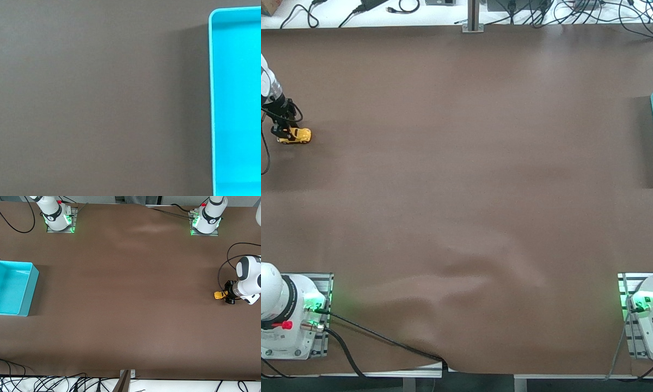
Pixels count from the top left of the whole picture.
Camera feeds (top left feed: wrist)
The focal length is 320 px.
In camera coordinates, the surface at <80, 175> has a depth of 631 millimetres.
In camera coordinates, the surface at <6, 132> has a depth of 639 millimetres.
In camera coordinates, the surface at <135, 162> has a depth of 613 millimetres.
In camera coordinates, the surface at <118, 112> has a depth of 605 millimetres.
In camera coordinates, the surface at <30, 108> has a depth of 626 millimetres.
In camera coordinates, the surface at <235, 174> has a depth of 592 millimetres.
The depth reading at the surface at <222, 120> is 583 millimetres.
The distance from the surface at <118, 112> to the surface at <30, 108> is 165 millimetres.
